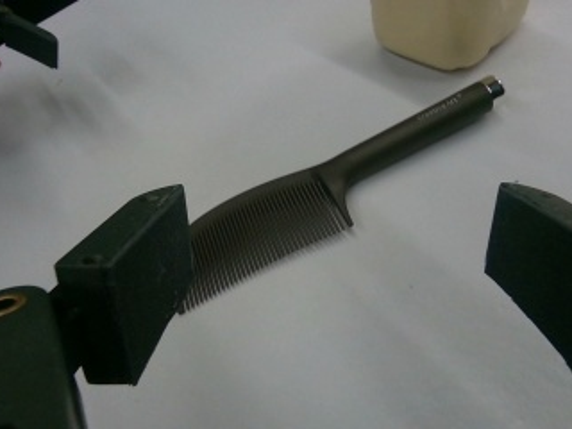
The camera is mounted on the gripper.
1. Suppose a pointer is wrongly resting on the brush @ (288, 213) instead of the dark handle @ (437, 120). To fix it, should it slide right or left in the picture?
Right
2. From the camera's spot, on which side of the brush @ (288, 213) should I tell someone to look for the dark handle @ (437, 120), left or right?
Right
